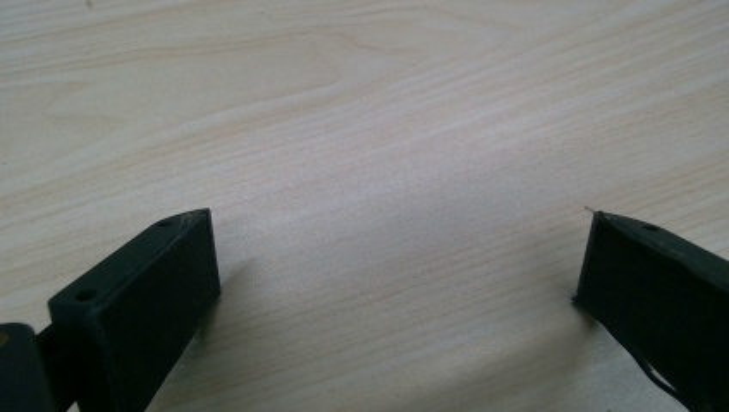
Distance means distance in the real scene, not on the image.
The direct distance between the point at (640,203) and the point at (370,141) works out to 0.082 m.
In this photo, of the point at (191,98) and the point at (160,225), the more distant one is the point at (191,98).
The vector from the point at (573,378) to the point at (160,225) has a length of 0.101 m.
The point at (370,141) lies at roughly 0.120 m from the camera.
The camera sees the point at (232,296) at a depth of 0.101 m.
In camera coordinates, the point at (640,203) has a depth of 0.108 m.
